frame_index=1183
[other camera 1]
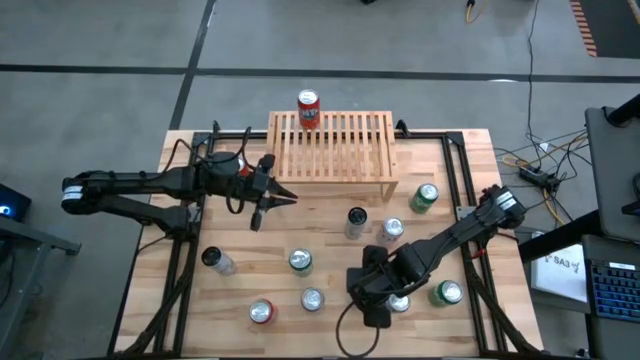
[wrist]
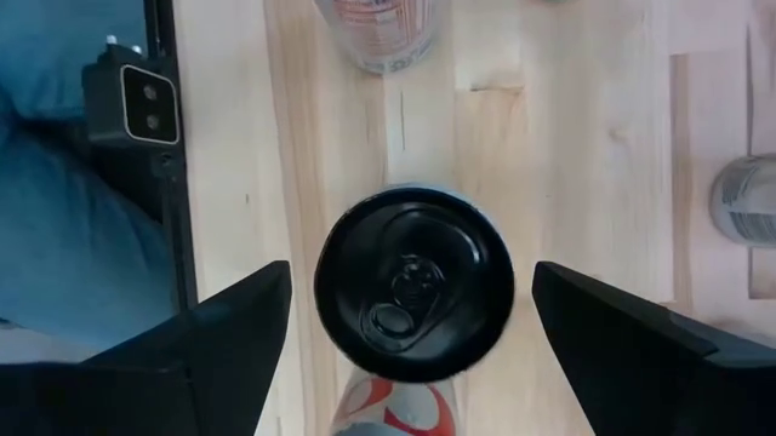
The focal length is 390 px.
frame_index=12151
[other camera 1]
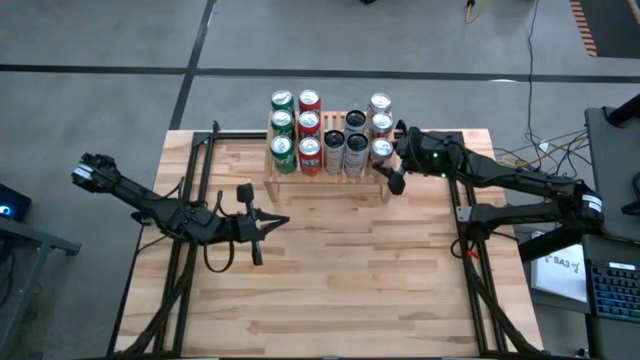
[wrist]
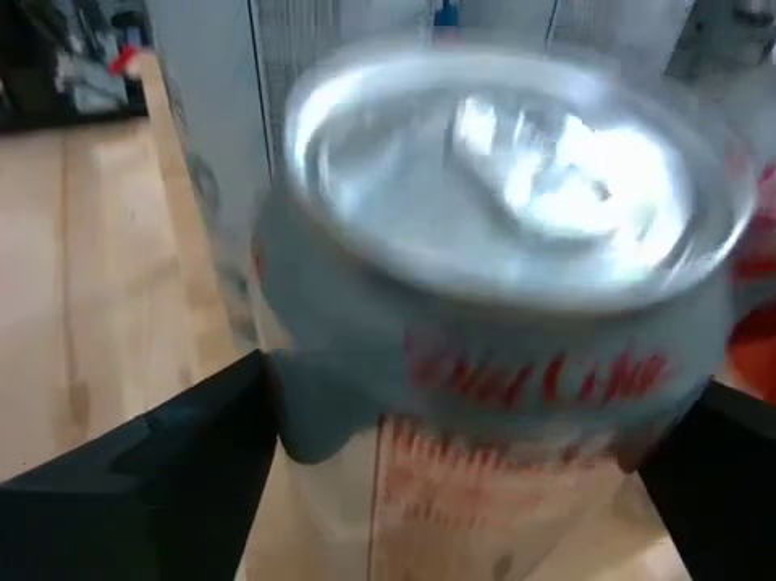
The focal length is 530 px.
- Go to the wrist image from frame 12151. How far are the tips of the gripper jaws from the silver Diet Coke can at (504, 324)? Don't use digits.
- Five centimetres.
